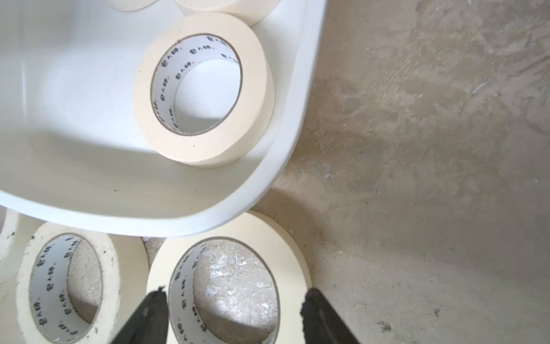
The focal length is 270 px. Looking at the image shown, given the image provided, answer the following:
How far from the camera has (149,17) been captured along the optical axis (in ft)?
0.86

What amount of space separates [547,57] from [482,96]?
4.4 centimetres

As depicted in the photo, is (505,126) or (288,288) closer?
(288,288)

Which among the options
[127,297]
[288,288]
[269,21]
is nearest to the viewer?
[288,288]

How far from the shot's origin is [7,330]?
253 mm

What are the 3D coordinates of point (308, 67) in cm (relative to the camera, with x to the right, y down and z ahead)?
(1.6, -4.8, 13.5)

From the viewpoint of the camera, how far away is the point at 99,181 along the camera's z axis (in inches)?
9.33

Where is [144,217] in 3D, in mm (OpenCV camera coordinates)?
(-72, 23, 141)

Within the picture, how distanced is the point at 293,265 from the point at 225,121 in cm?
10.2

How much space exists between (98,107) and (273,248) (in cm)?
22.7

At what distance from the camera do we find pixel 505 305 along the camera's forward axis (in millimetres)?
197

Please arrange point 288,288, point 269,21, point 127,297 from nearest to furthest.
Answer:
point 288,288 < point 127,297 < point 269,21

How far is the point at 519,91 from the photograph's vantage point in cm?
20.8

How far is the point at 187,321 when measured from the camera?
207mm

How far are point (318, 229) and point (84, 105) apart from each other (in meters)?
0.27

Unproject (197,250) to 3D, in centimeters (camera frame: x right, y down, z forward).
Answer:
(-6.2, 5.7, 21.2)

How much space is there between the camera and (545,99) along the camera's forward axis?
0.673 feet

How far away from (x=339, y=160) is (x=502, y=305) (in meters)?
0.12

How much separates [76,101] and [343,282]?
0.31 meters

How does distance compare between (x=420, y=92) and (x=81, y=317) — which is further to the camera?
(x=81, y=317)

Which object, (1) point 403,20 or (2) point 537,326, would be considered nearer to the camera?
(2) point 537,326

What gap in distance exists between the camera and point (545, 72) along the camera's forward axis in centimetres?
20.7

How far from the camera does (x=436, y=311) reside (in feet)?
0.66
